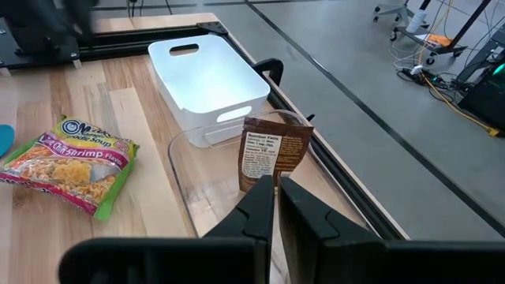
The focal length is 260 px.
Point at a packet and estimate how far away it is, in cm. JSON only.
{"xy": [72, 164], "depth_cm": 29.9}
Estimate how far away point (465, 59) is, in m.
2.888
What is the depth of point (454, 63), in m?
2.857
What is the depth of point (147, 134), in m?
0.408
